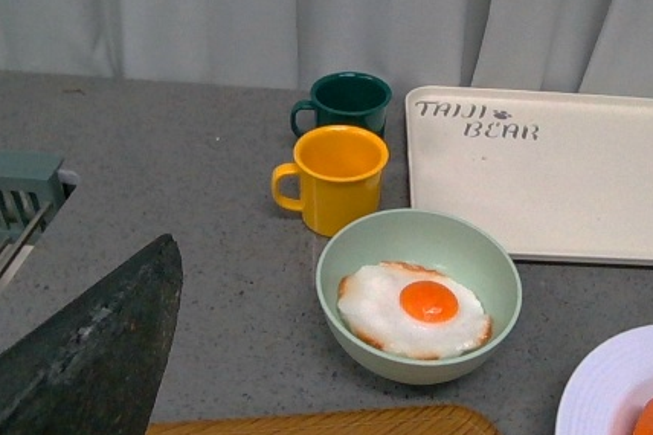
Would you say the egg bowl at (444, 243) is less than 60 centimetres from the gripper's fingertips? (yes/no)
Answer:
yes
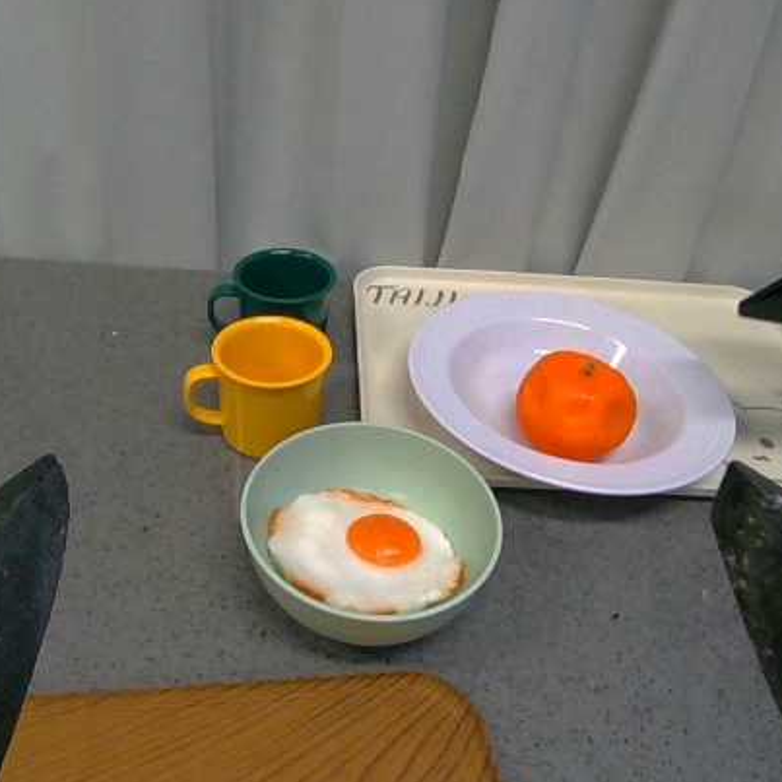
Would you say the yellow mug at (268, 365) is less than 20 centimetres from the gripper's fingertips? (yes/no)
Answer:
no
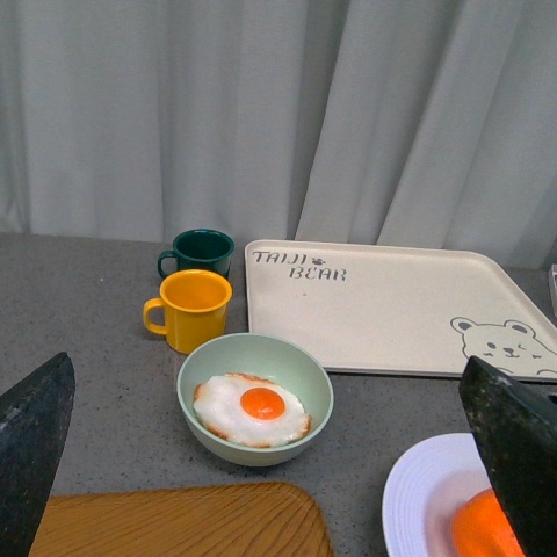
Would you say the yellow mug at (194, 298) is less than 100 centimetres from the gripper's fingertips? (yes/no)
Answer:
yes
